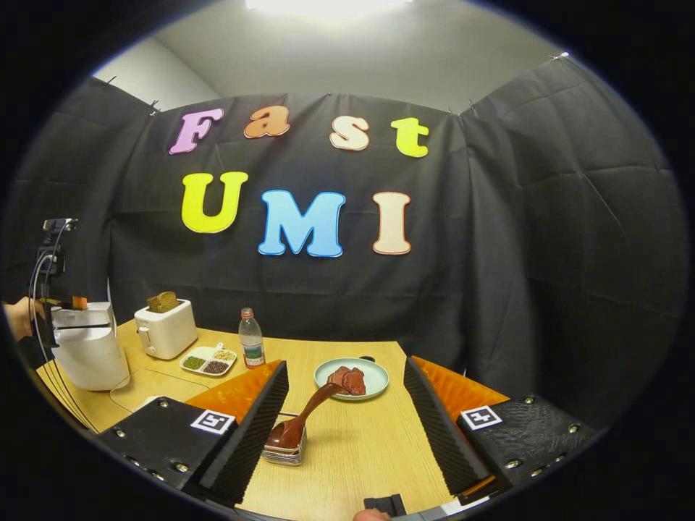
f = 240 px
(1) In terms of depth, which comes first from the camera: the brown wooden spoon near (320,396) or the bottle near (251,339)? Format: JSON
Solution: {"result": "brown wooden spoon"}
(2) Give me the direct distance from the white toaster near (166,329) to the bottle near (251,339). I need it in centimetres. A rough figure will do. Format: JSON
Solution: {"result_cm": 29}
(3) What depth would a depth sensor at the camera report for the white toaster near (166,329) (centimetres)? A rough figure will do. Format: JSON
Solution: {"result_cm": 50}
